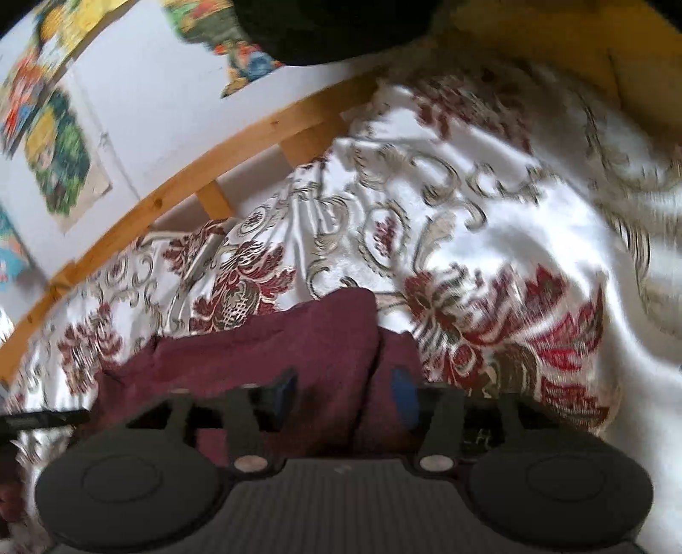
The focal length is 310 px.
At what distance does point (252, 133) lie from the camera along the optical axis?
49.8 centimetres

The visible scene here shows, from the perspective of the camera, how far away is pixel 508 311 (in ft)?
0.455

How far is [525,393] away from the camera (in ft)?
0.346

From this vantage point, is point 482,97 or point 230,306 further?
point 230,306

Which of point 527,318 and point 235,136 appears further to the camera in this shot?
point 235,136

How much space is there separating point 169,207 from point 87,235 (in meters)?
0.345

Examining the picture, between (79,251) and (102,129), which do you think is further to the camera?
(79,251)

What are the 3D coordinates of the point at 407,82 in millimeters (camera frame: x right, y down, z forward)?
(78, -267, 327)

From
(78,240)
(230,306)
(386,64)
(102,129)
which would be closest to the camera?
(230,306)

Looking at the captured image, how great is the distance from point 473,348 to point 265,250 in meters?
0.284

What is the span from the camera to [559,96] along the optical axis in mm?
221

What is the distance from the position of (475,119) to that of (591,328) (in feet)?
0.801

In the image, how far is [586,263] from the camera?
122 millimetres

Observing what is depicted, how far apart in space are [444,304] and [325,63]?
31.7 cm

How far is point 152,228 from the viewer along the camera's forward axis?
0.590 meters

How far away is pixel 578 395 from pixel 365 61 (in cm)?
62.1

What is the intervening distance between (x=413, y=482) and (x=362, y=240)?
0.275 metres

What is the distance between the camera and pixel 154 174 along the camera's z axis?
1.912 feet

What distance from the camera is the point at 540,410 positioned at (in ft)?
0.239

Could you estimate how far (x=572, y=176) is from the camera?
0.190 metres

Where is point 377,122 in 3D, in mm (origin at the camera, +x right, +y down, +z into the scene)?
(42, -226, 368)

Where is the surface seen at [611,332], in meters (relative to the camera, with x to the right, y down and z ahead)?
(0.099, 0.013, 0.086)

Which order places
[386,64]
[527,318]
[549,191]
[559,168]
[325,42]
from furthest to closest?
[386,64] → [325,42] → [559,168] → [549,191] → [527,318]
